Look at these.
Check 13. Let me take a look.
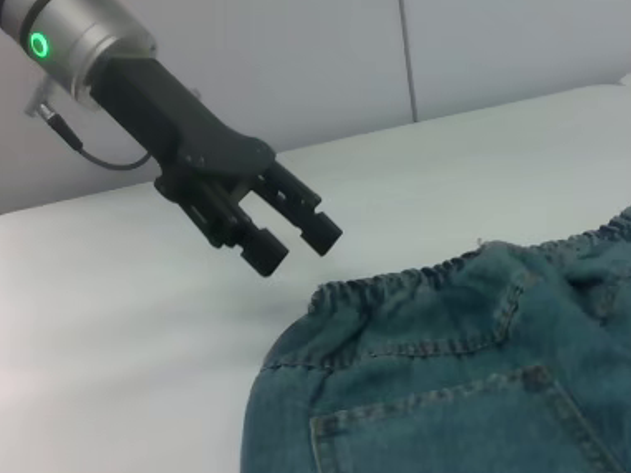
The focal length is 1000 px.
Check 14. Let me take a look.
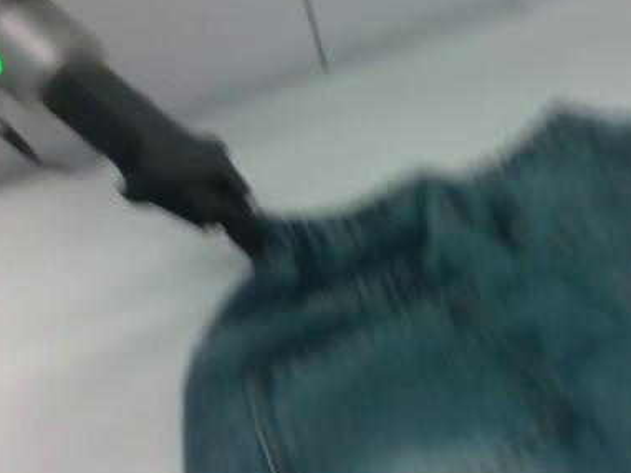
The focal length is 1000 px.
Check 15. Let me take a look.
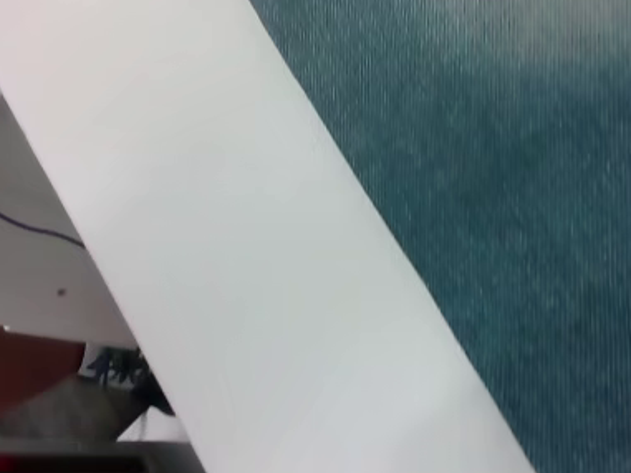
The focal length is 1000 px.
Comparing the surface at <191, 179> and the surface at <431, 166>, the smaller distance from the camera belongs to the surface at <431, 166>.
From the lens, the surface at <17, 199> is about 646 mm away.
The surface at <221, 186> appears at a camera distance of 276 mm.
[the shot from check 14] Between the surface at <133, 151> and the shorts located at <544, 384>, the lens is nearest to the shorts located at <544, 384>.
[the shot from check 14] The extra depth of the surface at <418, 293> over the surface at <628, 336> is 91 mm.
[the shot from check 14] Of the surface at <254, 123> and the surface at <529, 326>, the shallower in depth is the surface at <529, 326>.
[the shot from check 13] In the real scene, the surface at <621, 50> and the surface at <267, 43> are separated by 344 mm, point to point.
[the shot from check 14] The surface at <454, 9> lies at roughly 950 mm from the camera.
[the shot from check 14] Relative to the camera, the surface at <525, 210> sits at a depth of 549 mm.
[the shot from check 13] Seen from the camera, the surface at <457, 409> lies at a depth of 463 mm.
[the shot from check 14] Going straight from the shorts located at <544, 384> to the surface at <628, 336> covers 42 mm.
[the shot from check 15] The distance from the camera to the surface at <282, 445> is 250 mm.
